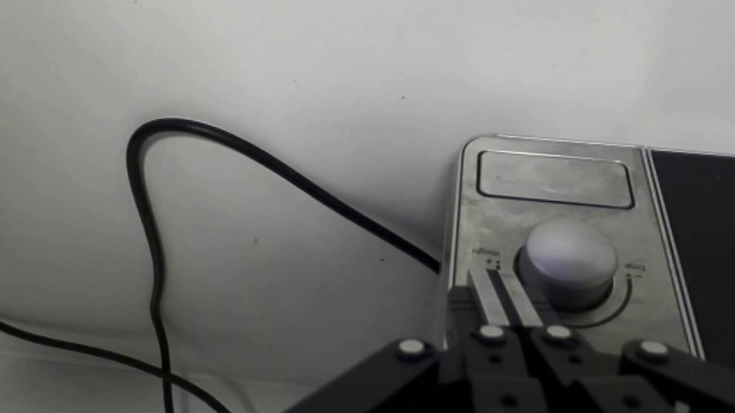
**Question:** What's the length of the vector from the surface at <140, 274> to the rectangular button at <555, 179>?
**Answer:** 0.300 meters

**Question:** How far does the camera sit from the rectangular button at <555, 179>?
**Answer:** 0.224 meters

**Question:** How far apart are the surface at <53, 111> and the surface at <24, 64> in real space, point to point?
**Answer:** 0.028 meters

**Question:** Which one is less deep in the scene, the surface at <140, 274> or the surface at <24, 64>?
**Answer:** the surface at <24, 64>

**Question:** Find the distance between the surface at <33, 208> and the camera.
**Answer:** 0.363 meters

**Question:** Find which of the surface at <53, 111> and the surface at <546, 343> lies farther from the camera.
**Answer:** the surface at <53, 111>

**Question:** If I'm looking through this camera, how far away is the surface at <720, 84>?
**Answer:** 0.229 meters

